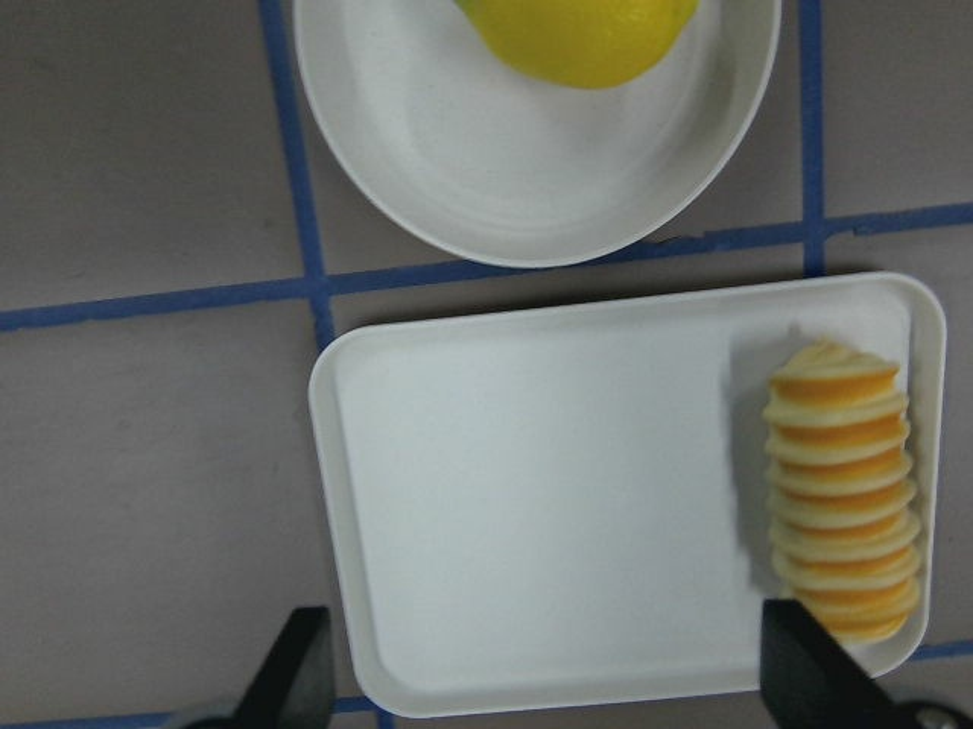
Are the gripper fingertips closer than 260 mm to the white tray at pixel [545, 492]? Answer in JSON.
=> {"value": true}
